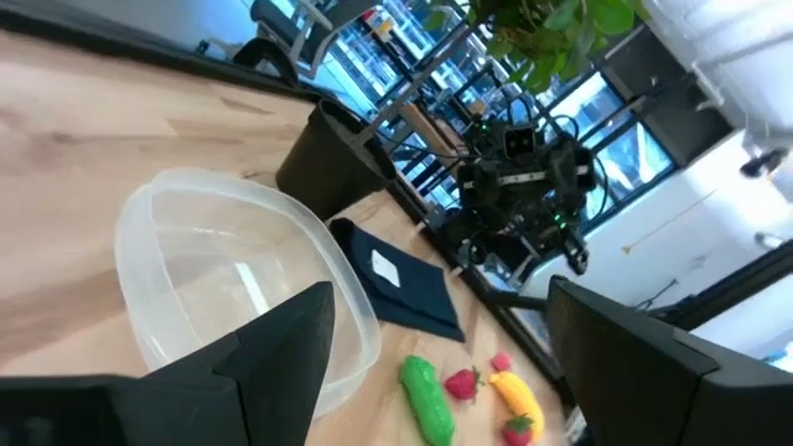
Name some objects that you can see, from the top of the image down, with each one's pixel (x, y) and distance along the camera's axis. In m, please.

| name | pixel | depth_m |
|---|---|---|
| green leafy plant | [545, 40] | 0.371 |
| office chair | [306, 47] | 2.894 |
| black plant pot | [321, 170] | 0.420 |
| clear plastic container | [201, 254] | 0.289 |
| dark blue folded cloth | [402, 289] | 0.508 |
| pink toy | [501, 362] | 0.614 |
| red toy strawberry | [462, 385] | 0.444 |
| yellow toy banana | [514, 390] | 0.541 |
| green toy vegetable | [425, 393] | 0.368 |

